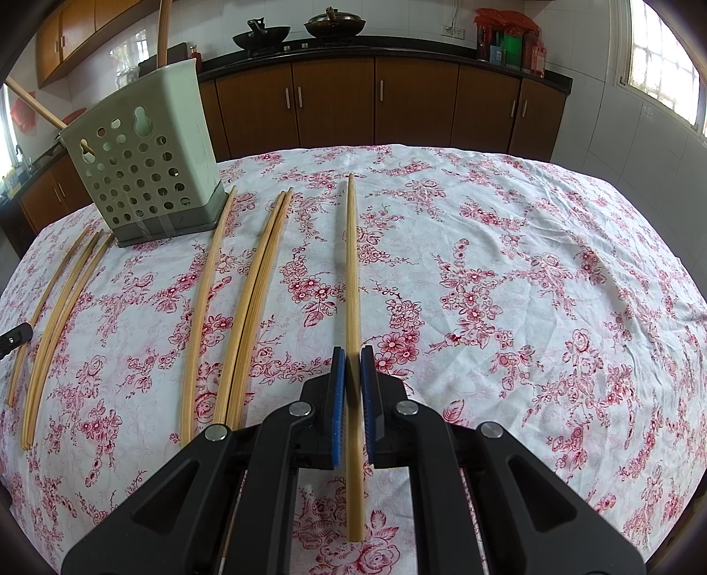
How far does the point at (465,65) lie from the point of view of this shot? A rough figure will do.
89 cm
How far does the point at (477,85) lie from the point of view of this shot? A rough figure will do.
96 cm
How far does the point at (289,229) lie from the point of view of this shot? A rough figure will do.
20 cm
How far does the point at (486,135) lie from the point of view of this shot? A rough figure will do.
117 cm
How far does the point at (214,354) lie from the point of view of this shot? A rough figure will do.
13 cm
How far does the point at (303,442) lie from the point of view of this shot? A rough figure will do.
6 cm
